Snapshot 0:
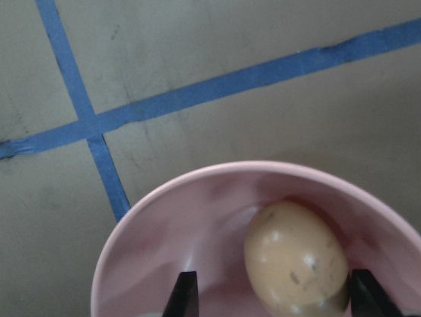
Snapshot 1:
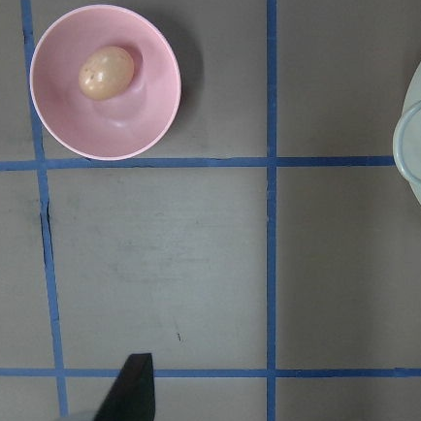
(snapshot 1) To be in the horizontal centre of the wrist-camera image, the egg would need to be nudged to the right.
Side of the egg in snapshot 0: right.
